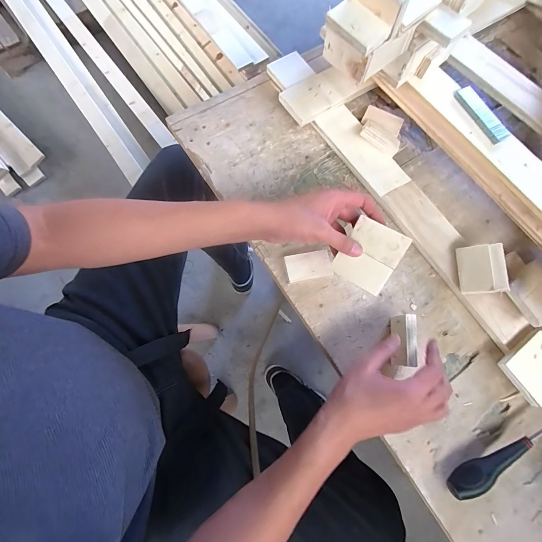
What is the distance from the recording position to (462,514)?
0.40 metres

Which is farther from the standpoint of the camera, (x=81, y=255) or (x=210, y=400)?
(x=210, y=400)

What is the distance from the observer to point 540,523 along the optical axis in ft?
1.31

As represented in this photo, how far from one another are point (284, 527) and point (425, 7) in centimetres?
67.0

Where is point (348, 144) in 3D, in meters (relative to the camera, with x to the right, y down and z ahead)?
(0.154, -0.251, 0.569)

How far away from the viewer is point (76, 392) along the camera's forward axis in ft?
1.01

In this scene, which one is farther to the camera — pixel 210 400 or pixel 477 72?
pixel 477 72

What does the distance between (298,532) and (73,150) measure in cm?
176.3

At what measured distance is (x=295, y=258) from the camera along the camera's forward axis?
1.574 ft

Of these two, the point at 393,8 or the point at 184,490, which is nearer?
the point at 393,8

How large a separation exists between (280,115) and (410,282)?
42.3 centimetres

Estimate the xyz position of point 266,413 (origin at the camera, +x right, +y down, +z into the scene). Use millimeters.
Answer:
(-17, 563, 1134)

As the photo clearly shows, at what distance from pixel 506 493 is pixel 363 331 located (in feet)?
0.96

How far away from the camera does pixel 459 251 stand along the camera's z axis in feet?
1.56

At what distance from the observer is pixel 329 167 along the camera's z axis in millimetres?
562

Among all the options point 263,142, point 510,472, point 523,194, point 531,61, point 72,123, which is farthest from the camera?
point 72,123

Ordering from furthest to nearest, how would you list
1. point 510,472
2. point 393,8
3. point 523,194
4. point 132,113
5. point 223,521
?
point 132,113 → point 523,194 → point 510,472 → point 393,8 → point 223,521

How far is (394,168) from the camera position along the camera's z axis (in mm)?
537

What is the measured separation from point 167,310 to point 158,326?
0.04 metres

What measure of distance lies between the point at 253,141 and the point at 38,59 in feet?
5.42

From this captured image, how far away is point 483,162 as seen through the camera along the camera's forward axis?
0.49 metres

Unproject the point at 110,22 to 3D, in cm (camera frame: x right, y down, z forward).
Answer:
(-85.3, -132.3, 152.5)

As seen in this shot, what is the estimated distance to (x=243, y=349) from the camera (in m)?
1.20
